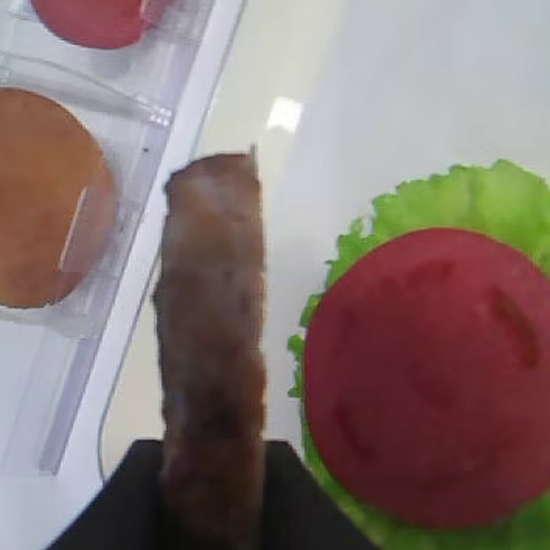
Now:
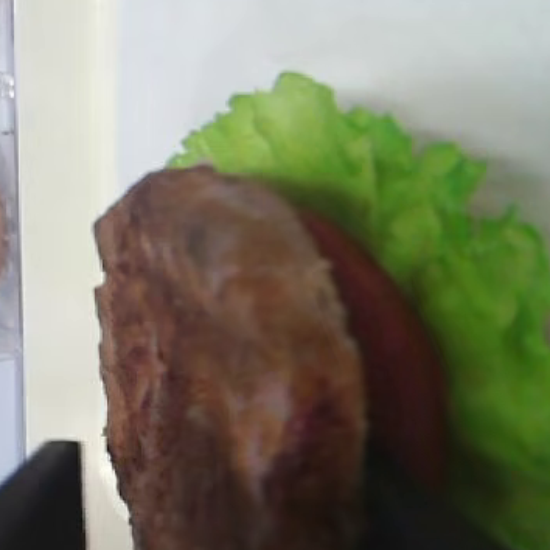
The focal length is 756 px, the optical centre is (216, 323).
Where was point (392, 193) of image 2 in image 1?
out of view
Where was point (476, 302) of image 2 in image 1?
out of view
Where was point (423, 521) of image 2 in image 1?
on the gripper
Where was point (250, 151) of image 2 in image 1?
[454, 204]
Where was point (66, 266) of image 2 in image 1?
hidden
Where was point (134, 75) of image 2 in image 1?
[310, 135]
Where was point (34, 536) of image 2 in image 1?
on the gripper
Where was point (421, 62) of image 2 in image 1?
out of view
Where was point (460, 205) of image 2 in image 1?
out of view
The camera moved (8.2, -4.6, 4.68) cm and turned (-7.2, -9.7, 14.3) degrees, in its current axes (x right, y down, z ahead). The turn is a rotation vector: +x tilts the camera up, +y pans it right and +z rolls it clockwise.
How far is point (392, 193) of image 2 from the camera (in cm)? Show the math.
Same point in image 1: out of view, so can't triangulate
Depth ≈ 12.1 cm
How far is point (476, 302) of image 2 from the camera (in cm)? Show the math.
Same point in image 1: out of view, so can't triangulate
Depth ≈ 11.2 cm
